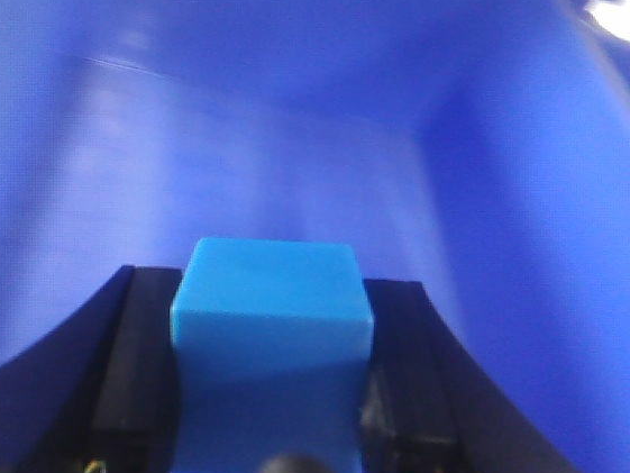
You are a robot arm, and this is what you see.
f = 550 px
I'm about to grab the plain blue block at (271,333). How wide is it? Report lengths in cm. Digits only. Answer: 3.2
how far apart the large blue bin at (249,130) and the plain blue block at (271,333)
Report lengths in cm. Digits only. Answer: 35.8
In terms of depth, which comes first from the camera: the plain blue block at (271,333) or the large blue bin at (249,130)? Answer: plain blue block
